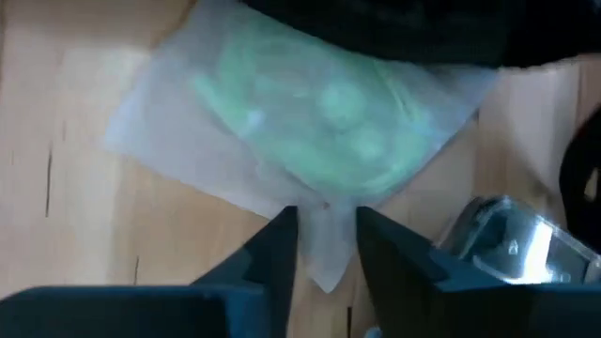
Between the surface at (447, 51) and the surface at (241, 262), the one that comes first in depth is the surface at (241, 262).
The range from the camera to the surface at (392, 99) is 11 cm.
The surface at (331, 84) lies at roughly 10 cm from the camera.
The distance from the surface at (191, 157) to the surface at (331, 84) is 5 cm.
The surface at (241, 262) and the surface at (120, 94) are 7 cm apart.
